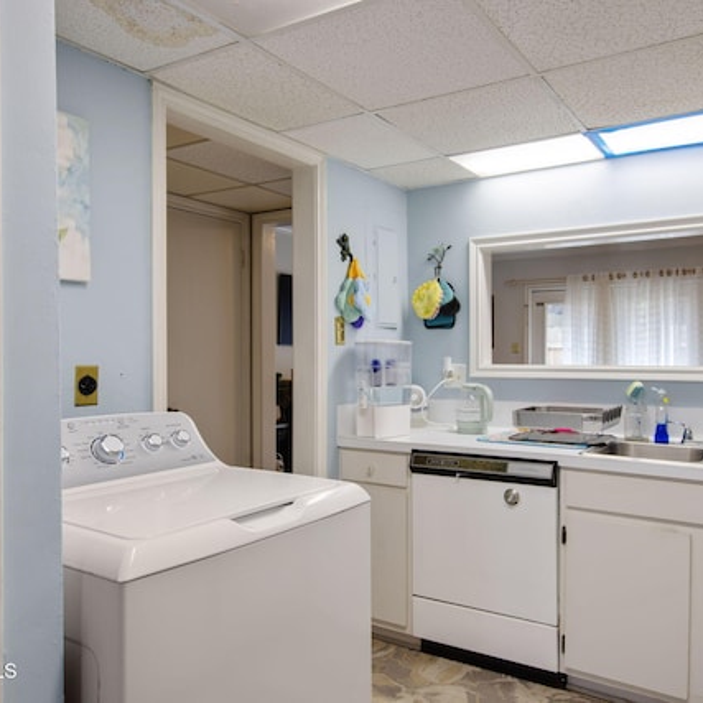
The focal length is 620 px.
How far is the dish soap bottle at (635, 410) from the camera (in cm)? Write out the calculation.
Edges: (637, 380), (635, 440)
Physical size ~ 26.1 cm
Size in pixels = sqrt((637 - 635)**2 + (440 - 380)**2) = 60 px
Distance = focal length * physical size / size in pixels = 620 * 26.1 / 60 = 269.7 cm
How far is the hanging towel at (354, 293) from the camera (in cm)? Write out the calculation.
Edges: (359, 261), (345, 324)
Physical size ~ 30.4 cm
Size in pixels = sqrt((359 - 345)**2 + (324 - 261)**2) = 65 px
Distance = focal length * physical size / size in pixels = 620 * 30.4 / 65 = 290.0 cm
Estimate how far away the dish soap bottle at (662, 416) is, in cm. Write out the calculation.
Edges: (661, 389), (661, 444)
Physical size ~ 23.4 cm
Size in pixels = 444 - 389 = 55 px
Distance = focal length * physical size / size in pixels = 620 * 23.4 / 55 = 263.8 cm
